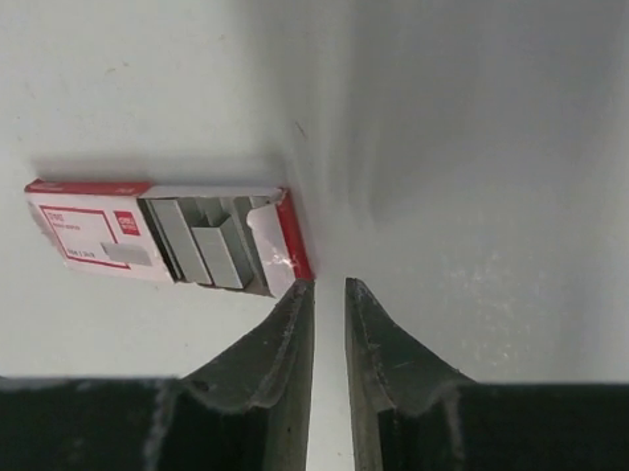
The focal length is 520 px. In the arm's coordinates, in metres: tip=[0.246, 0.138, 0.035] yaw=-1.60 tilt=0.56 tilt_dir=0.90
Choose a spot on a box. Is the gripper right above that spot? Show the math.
Box: at (211, 237)
Where the gripper would land: (355, 253)
Error right in the image ≈ -0.051 m
Error up in the image ≈ -0.003 m
Image right, in the arm's axes = (cos(yaw), sin(yaw)) = (cos(-1.60), sin(-1.60)) = (-0.029, -1.000)
Image up, in the arm's axes = (-sin(yaw), cos(yaw)) = (1.000, -0.029)
Move = error right × image right + error up × image up = -0.051 × (-0.029, -1.000) + (-0.003) × (1.000, -0.029) = (-0.002, 0.051) m
New position = tip + move = (0.246, 0.138) + (-0.002, 0.051) = (0.244, 0.189) m
Length of the move = √((-0.002)² + 0.051²) = 0.051 m
Lined up (within 0.02 m)? 0.051 ≥ 0.02, so no
